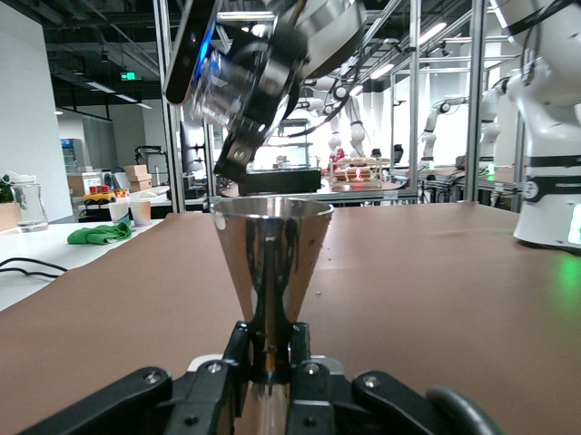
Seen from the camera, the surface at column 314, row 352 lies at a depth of 377 mm.
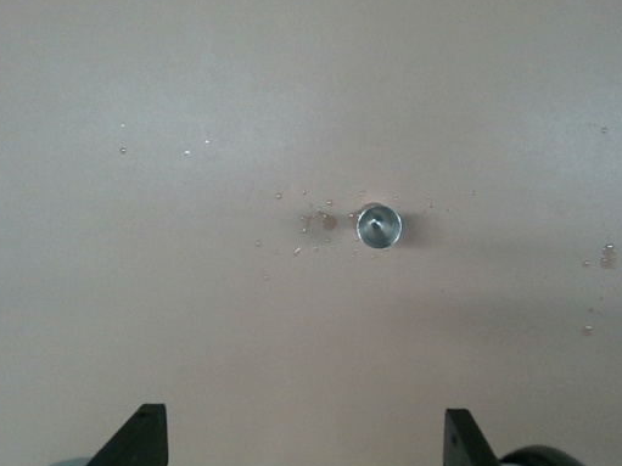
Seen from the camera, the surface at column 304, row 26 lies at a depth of 606 mm.
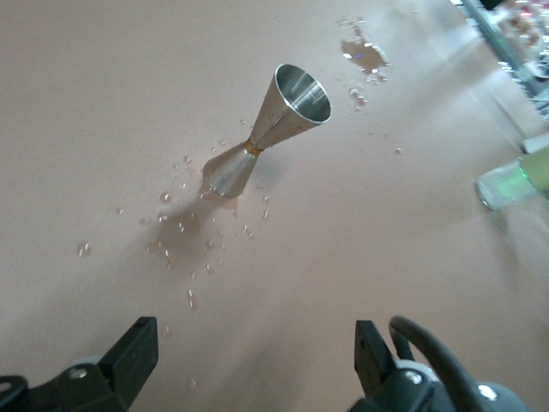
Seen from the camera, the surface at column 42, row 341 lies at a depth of 183 mm.
